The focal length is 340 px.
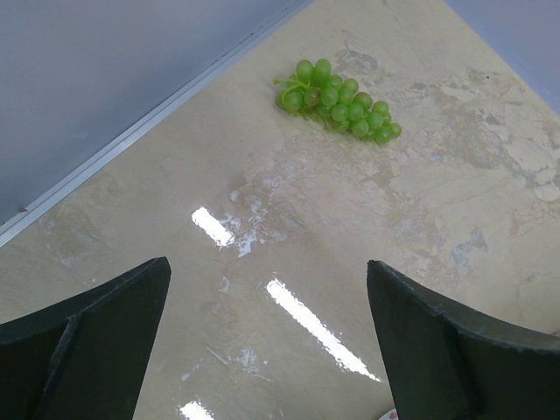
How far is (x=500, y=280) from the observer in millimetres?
404

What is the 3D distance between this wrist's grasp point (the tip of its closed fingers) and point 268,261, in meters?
0.200

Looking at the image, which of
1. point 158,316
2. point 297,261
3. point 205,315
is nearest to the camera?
point 158,316

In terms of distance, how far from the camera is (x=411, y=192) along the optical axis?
40.2 centimetres

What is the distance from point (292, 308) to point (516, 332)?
28.0cm

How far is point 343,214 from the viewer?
1.233 feet

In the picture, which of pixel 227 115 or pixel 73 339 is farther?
pixel 227 115

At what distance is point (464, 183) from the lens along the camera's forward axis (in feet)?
1.383

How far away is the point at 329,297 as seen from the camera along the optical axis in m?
0.353

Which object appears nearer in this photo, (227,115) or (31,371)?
(31,371)

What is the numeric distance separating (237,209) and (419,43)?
33.6cm

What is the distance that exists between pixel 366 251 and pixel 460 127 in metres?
0.217

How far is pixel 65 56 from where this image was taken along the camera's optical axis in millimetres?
253

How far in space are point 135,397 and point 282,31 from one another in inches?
16.12

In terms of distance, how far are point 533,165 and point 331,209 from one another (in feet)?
0.984

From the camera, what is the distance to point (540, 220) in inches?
17.17

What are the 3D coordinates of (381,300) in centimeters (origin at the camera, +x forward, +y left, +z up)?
(12.7, -3.6, -3.3)

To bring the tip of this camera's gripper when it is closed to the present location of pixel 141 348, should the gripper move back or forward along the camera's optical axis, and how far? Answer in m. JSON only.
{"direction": "back", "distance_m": 0.030}

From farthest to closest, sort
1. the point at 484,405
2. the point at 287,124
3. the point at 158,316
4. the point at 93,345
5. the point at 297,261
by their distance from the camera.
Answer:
the point at 287,124
the point at 297,261
the point at 158,316
the point at 93,345
the point at 484,405

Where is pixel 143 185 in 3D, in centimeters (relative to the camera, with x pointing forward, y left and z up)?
(33.4, 13.9, 2.6)

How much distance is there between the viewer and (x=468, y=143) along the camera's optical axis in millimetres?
436

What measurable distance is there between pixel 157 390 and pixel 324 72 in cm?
34.4

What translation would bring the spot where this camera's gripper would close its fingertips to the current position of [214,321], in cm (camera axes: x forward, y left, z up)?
(17.5, 5.9, -7.9)

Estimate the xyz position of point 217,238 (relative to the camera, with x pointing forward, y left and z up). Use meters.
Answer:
(0.340, 0.068, -0.026)

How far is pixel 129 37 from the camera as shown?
0.940 ft

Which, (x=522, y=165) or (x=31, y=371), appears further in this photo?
(x=522, y=165)

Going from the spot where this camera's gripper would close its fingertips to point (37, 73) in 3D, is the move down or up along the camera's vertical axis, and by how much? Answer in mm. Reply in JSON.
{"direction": "up", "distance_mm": 126}
